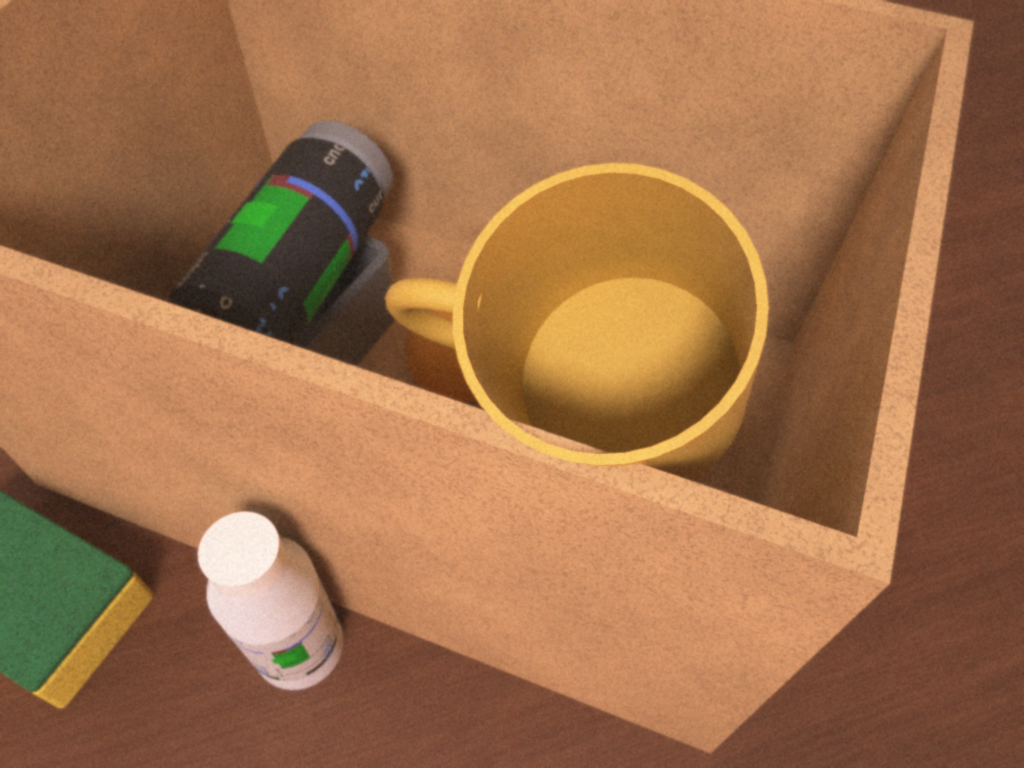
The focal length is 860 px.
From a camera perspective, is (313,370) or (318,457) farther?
(318,457)

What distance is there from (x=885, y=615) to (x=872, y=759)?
0.07 metres

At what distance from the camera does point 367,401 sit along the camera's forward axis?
0.816 feet

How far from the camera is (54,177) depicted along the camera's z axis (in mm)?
405

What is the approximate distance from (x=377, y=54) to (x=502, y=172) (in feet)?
0.31

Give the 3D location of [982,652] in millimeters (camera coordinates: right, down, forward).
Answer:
(236, 135, 433)

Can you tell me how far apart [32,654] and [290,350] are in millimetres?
238

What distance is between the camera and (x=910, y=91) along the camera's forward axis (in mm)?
380

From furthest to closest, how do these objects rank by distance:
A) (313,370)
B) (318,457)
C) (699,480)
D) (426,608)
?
(699,480)
(426,608)
(318,457)
(313,370)

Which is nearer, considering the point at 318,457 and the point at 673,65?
the point at 318,457

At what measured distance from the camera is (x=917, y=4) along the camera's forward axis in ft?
2.43

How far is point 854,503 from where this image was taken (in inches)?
9.57

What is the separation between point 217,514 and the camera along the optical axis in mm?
393

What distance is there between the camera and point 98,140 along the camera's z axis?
424 millimetres

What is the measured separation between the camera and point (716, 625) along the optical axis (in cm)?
28.3

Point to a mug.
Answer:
(606, 317)

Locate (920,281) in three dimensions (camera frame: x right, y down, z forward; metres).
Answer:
(0.131, -0.033, 0.278)

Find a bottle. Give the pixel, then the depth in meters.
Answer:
(270, 601), 0.339 meters

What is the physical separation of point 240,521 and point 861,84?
1.067ft
